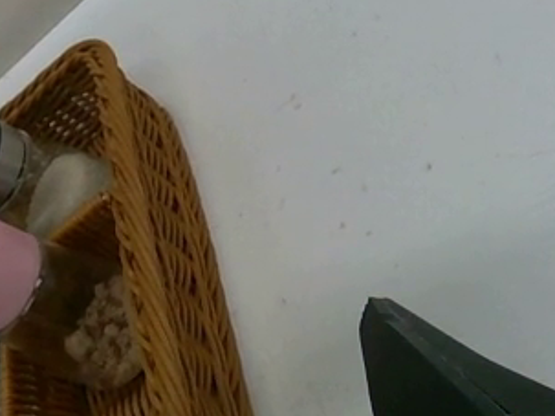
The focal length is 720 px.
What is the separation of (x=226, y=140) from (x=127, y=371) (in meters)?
0.138

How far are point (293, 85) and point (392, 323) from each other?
0.893ft

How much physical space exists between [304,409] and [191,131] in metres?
0.187

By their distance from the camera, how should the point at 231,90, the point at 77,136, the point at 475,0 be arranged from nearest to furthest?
1. the point at 475,0
2. the point at 231,90
3. the point at 77,136

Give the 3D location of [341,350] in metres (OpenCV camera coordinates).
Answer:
(0.026, 0.060, 0.304)

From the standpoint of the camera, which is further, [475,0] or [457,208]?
[475,0]

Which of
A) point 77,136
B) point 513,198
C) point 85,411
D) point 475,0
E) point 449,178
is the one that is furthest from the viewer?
point 77,136

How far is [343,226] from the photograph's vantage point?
330mm

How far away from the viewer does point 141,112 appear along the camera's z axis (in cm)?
39.7

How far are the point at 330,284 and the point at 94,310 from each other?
11.1cm

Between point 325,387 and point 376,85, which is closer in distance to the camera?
point 325,387

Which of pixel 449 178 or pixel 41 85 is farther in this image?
pixel 41 85

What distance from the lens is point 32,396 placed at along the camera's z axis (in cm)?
34.3

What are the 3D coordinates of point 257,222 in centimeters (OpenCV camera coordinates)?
(-1.1, 0.7, 36.1)

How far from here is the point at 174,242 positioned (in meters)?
0.343

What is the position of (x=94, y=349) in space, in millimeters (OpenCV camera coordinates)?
(-87, 67, 334)

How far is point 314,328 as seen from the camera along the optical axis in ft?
1.038

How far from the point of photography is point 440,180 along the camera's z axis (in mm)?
310

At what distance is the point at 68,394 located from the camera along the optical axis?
1.195 ft

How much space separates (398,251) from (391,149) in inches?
1.99

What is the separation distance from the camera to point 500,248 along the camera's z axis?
28.2cm

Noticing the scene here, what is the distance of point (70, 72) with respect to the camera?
0.420 metres

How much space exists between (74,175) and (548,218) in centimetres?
22.8
